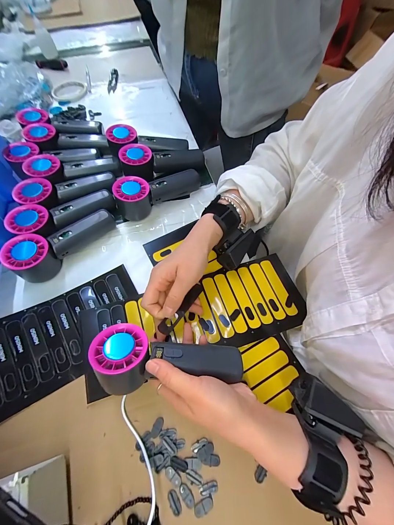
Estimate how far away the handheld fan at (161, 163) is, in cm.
41.2
